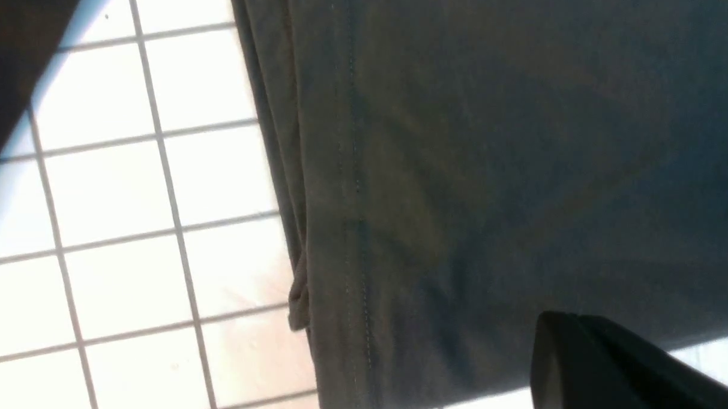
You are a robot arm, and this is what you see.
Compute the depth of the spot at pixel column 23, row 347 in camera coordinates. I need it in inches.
8.7

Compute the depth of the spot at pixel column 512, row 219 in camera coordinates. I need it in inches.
8.9

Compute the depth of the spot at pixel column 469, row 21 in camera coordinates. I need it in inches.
8.5

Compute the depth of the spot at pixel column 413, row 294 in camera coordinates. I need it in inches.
8.9

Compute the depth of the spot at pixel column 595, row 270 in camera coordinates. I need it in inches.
9.0

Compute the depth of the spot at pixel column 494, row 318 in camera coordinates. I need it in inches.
9.0

